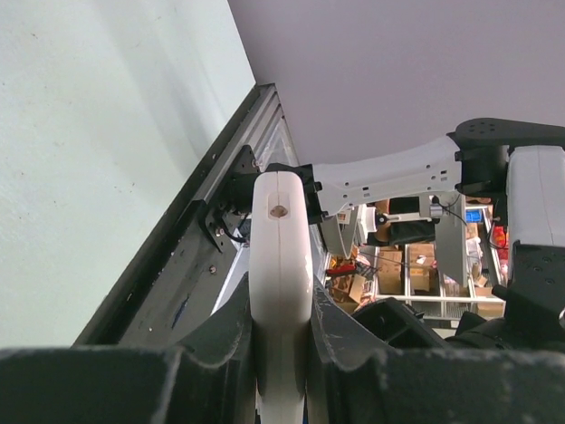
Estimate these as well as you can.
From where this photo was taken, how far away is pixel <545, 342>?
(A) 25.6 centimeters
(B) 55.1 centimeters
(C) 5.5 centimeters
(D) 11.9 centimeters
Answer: (A) 25.6 centimeters
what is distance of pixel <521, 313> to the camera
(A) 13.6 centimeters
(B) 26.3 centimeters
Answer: (B) 26.3 centimeters
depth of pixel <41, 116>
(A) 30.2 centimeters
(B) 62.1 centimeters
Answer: (A) 30.2 centimeters
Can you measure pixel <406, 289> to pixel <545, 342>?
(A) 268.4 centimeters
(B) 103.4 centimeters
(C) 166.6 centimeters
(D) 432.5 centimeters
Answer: (A) 268.4 centimeters
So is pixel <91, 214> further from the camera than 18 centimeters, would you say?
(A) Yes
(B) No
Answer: (A) Yes
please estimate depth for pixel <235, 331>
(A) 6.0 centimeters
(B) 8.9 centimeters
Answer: (B) 8.9 centimeters
